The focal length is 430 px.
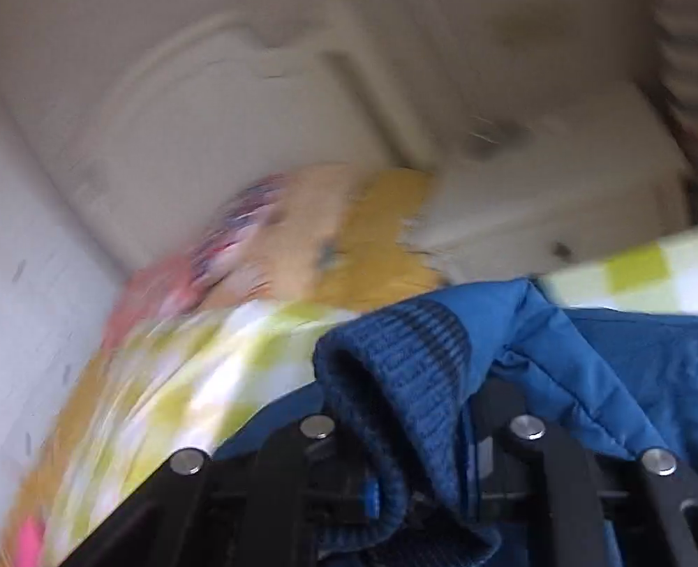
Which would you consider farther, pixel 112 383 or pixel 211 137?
pixel 211 137

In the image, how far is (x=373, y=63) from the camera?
935 mm

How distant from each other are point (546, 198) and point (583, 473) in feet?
2.300

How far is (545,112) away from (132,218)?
5.136ft

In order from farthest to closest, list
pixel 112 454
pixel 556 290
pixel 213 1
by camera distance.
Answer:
pixel 213 1, pixel 112 454, pixel 556 290

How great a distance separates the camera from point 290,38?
94.5 centimetres

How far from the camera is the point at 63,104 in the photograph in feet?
4.390

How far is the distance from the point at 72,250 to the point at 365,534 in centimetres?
247.1

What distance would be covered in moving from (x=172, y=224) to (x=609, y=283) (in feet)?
5.136

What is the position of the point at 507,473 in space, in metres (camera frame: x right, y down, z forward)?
(0.027, 0.036, 0.070)

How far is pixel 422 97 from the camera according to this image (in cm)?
95.8

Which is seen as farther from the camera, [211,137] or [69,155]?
[69,155]

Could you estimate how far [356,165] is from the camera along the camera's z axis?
1141 millimetres

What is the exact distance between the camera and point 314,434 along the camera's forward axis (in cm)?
8.2

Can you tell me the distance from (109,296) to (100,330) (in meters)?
0.204

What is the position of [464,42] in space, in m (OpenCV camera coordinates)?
(0.243, -0.535, 0.833)

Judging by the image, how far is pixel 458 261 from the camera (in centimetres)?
80.0

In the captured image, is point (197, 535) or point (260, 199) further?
point (260, 199)

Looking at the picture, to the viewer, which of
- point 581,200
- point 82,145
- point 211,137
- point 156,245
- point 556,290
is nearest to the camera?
point 556,290

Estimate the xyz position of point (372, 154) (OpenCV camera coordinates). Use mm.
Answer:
(57, -337, 1102)

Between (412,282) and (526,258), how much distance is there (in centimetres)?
21.8

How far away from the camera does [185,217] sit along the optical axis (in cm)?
151.8

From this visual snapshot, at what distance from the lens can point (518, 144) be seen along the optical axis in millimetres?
830
